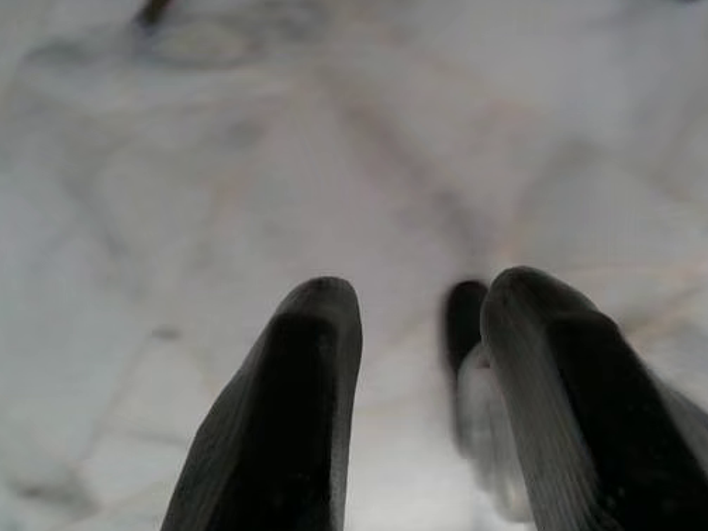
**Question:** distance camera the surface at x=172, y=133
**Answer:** Its depth is about 0.762 meters.

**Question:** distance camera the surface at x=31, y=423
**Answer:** Its depth is about 0.759 meters.

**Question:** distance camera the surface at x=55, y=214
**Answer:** Its depth is about 0.783 meters.

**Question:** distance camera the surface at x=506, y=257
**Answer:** Its depth is about 0.638 meters.

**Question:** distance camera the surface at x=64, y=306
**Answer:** Its depth is about 0.766 meters.

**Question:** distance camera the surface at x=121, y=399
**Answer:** Its depth is about 0.729 meters.

